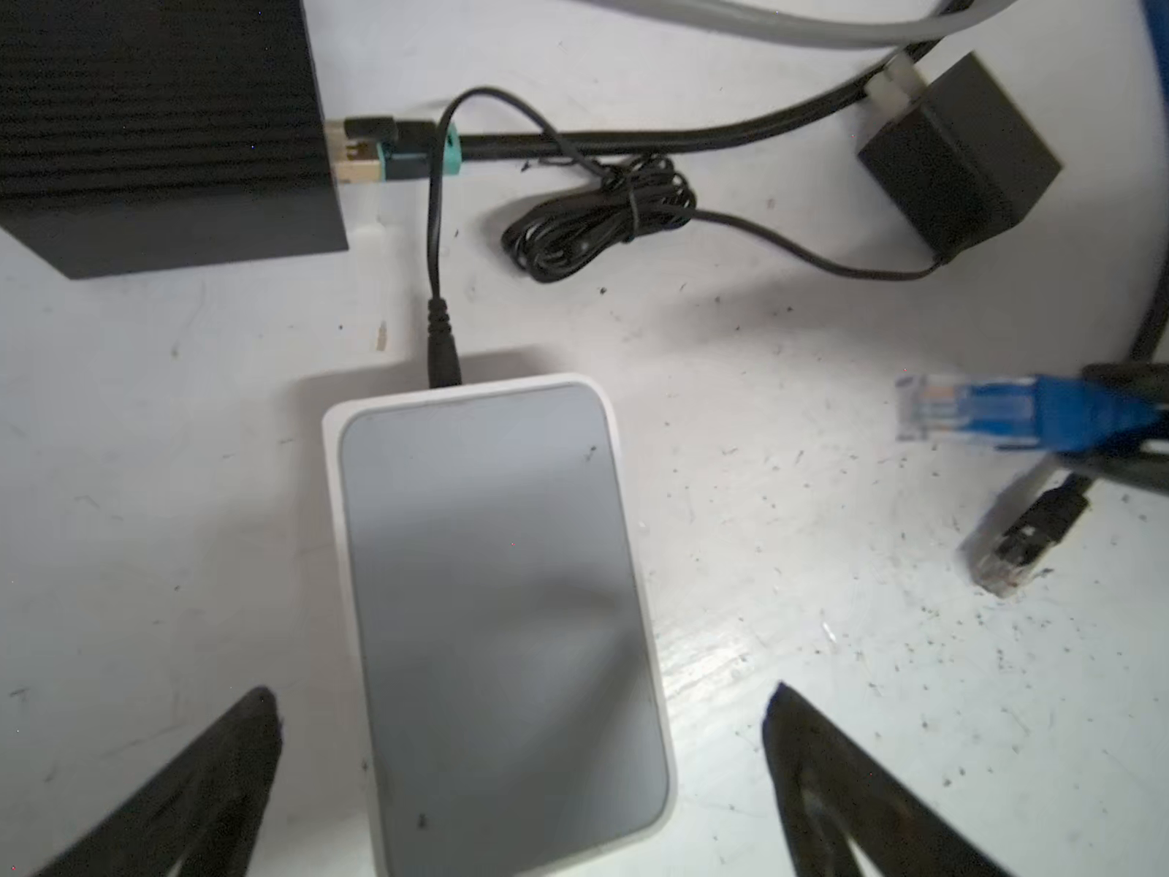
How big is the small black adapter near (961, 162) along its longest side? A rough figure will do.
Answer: 7 cm
